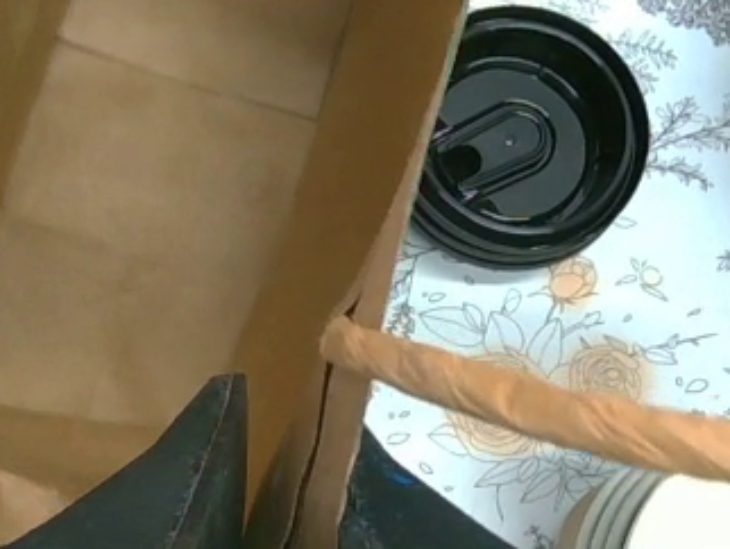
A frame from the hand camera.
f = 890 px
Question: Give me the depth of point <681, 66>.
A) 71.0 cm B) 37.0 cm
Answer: B

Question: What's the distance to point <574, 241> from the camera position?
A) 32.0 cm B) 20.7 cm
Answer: A

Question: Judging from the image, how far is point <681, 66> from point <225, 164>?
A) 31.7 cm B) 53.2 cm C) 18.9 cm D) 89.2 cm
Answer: C

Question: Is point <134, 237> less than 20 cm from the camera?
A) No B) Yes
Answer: A

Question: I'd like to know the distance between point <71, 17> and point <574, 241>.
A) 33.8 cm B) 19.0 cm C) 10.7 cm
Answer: B

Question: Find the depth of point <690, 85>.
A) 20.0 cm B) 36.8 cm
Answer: B

